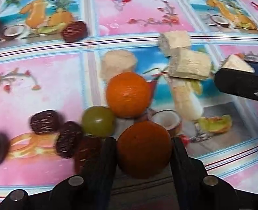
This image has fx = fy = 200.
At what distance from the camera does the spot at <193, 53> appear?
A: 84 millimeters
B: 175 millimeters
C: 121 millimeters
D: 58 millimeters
B

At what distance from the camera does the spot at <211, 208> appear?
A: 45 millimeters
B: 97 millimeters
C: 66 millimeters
C

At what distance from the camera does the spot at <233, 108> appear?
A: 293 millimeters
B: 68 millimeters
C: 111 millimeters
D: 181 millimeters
D

